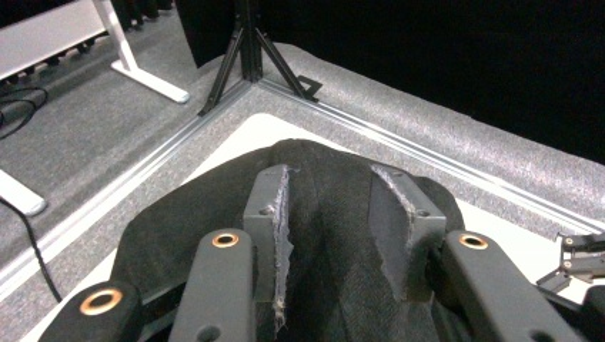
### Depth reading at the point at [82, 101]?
approx. 1.47 meters

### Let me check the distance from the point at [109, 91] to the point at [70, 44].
approx. 0.25 meters

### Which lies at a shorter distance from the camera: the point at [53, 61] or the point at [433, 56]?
the point at [433, 56]

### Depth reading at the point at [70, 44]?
approx. 1.35 meters

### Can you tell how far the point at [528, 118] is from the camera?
approx. 1.17 meters

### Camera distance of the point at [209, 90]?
approx. 1.57 meters

